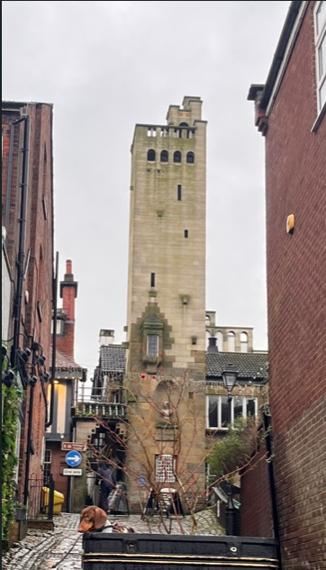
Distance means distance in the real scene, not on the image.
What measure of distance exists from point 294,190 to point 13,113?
9.48m

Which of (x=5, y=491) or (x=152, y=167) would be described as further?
(x=152, y=167)

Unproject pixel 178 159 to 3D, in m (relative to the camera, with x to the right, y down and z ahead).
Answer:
(0.93, -7.36, 52.28)

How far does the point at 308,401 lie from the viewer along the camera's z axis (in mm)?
12172

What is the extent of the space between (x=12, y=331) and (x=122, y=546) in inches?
333

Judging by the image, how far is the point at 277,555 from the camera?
40.9 ft

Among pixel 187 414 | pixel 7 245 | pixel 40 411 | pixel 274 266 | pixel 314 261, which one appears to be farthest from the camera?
pixel 187 414

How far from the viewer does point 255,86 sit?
52.9ft

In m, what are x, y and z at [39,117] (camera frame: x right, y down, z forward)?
(-3.17, -4.29, 22.75)

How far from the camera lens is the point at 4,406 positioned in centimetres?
1386

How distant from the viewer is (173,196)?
167 feet

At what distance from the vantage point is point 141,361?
156 ft

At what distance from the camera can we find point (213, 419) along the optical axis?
49219 mm

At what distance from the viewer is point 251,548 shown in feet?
35.9

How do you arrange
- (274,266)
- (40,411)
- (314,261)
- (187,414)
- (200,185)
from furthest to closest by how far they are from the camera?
1. (200,185)
2. (187,414)
3. (40,411)
4. (274,266)
5. (314,261)

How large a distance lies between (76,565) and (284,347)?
497cm

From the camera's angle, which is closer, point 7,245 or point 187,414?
point 7,245

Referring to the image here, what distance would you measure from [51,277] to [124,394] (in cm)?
1994

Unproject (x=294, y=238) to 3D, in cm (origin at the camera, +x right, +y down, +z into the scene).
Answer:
(199, -71, 1353)

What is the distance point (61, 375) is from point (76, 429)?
9.24ft

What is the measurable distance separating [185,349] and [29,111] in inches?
1083

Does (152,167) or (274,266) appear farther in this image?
(152,167)

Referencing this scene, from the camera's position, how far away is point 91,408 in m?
44.9
